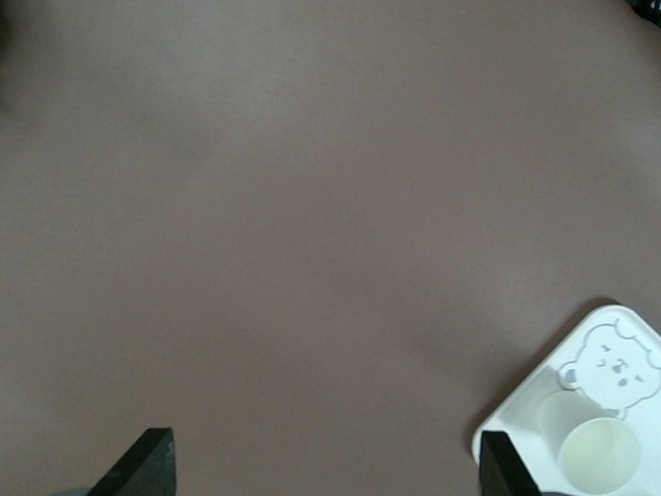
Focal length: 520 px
Set the gripper width for the cup: how wide is it?
=> About 6.5 cm.
I'd like the distance from the camera to the cup.
=> About 46.1 cm.
